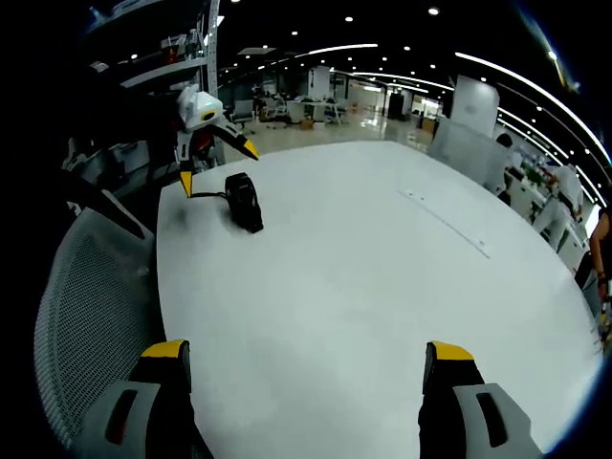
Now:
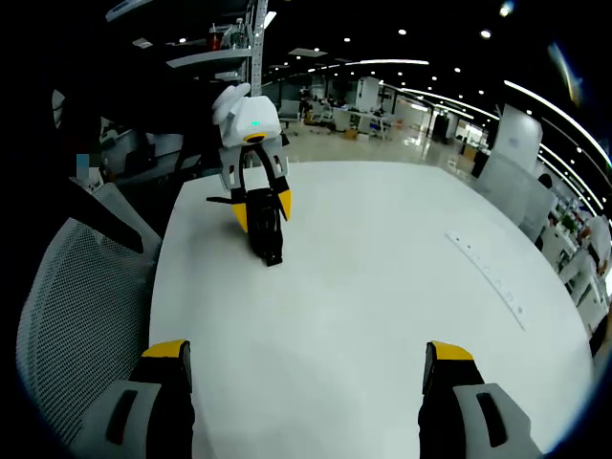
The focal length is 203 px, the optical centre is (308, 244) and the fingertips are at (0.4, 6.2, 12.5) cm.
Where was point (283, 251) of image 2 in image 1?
[262, 222]
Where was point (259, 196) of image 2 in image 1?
[236, 178]
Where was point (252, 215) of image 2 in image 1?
[233, 194]
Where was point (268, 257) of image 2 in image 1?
[251, 227]
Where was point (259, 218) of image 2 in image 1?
[238, 195]
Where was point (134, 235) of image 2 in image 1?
[134, 225]
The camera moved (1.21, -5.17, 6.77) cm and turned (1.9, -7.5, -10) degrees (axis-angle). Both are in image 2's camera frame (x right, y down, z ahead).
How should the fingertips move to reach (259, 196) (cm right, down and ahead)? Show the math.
Match in image 1: (236, 178)
Lens distortion: too large to triangulate
Depth ≈ 27.2 cm
Right of the camera ≈ -6.9 cm
Down from the camera ≈ -6.7 cm
Offset = (right, down, depth) − fingertips = (-6.9, -6.7, 27.2) − (0.4, 6.2, 12.5) = (-7.3, -12.9, 14.7) cm
Between the fingers? no
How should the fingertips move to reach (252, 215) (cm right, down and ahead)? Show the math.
Match in image 1: (233, 194)
Lens distortion: too large to triangulate
Depth ≈ 27.4 cm
Right of the camera ≈ -7.8 cm
Down from the camera ≈ -4.0 cm
Offset = (right, down, depth) − fingertips = (-7.8, -4.0, 27.4) − (0.4, 6.2, 12.5) = (-8.2, -10.2, 14.9) cm
Between the fingers? no
